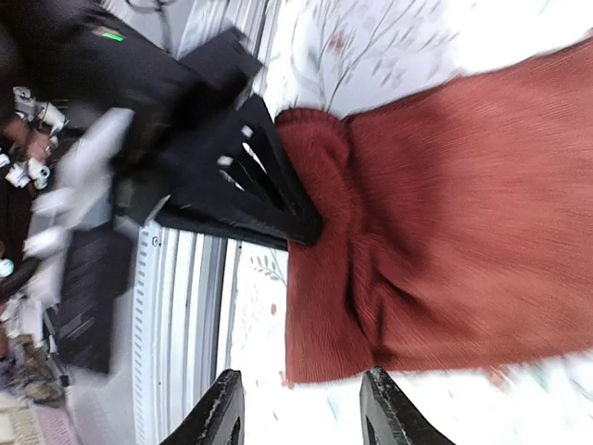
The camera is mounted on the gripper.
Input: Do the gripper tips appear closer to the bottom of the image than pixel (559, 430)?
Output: No
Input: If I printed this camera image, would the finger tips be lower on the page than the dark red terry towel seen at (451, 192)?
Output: Yes
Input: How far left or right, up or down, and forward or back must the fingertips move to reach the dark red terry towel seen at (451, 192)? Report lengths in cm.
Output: Right 7.4cm, up 3.9cm, forward 7.2cm
